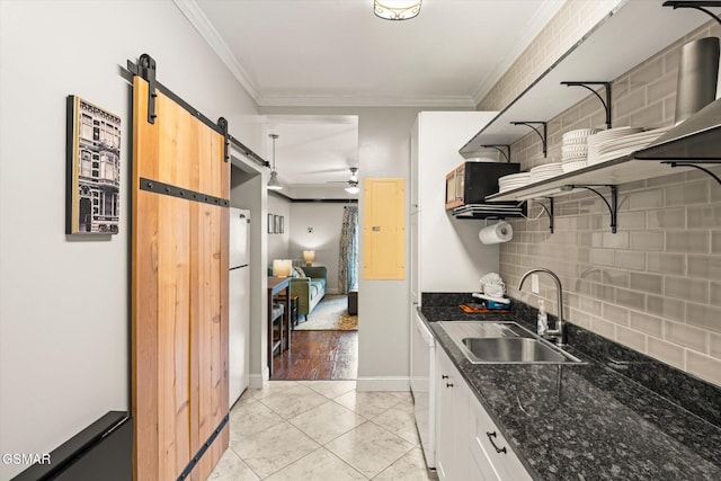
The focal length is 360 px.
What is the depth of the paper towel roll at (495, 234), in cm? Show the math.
Edges: (479, 239), (512, 228)
True span ~ 23.4 cm
Apparent span = sqrt((512 - 479)**2 + (239 - 228)**2) = 35 px
Distance from the camera = focal length * true span / apparent span = 360 * 23.4 / 35 = 240.7 cm
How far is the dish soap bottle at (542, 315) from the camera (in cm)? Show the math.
Edges: (543, 300), (543, 336)
True span ~ 19.0 cm
Apparent span = 336 - 300 = 36 px
Distance from the camera = focal length * true span / apparent span = 360 * 19.0 / 36 = 190.0 cm
